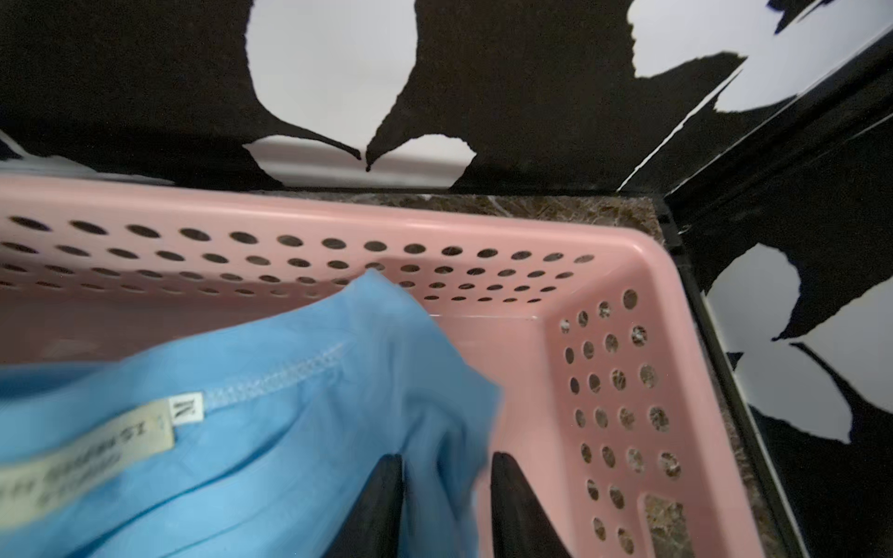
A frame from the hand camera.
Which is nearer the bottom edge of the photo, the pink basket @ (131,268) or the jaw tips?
the jaw tips
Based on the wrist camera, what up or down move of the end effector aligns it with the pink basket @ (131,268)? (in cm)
up: 3.9
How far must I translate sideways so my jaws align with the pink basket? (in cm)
left: 12.2
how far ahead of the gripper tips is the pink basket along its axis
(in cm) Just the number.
4.8
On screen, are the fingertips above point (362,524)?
yes
